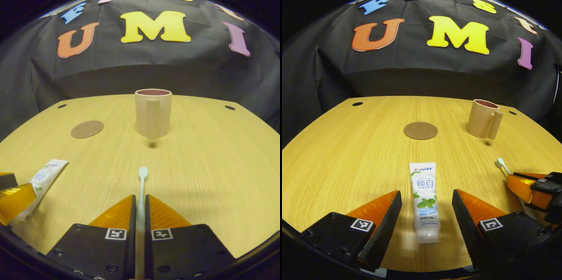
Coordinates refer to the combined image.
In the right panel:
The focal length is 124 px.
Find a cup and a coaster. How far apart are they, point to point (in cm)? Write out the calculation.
Cup: at (483, 118), depth ~ 26.9 cm
Coaster: at (420, 131), depth ~ 31.7 cm
Offset across the image ~ 15.3 cm
Depth offset = 31.7 - 26.9 = 4.8 cm
Straight-line distance = sqrt(offset across the image**2 + depth offset**2) = sqrt(15.3**2 + 4.8**2) = 16.0 cm
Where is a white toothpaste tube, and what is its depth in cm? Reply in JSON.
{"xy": [425, 202], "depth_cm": 14.7}
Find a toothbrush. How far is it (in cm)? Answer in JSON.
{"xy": [501, 164], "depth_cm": 21.7}
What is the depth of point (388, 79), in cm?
52.7
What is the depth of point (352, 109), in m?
0.433
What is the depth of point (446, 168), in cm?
21.6
